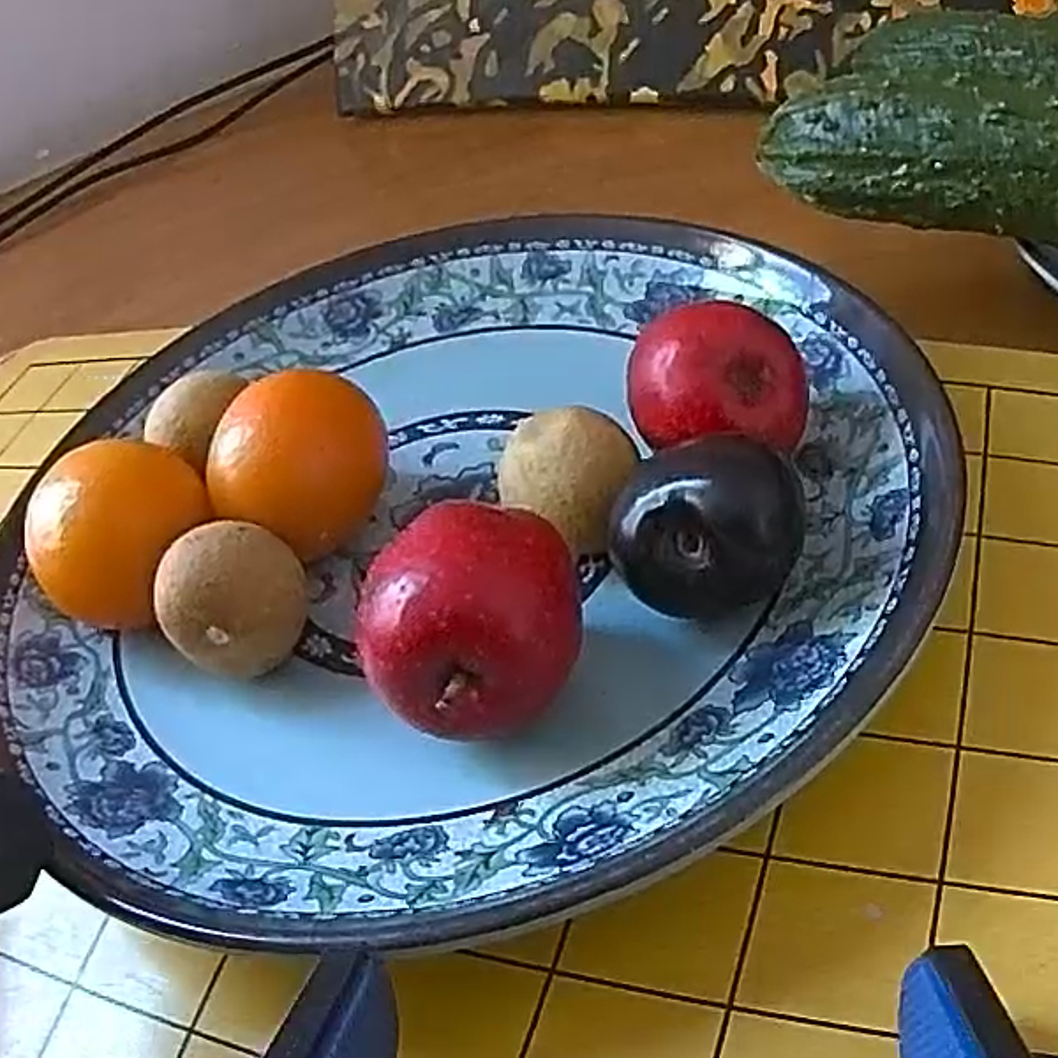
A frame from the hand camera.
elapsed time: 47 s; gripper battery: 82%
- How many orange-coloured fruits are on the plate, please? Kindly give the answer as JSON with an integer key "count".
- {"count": 2}
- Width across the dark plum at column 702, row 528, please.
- 2.7 cm.
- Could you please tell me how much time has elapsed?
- 47 seconds
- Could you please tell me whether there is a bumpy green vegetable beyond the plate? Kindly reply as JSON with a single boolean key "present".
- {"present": true}
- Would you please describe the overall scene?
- A large plate with a blue floral border holds an assortment of round fruits in red, orange, brown and dark purple. It rests on a yellow surface marked with a black grid, on top of a brown wooden table. Blue gripper tips show at the bottom edge, and a bumpy green vegetable lies at the upper right.
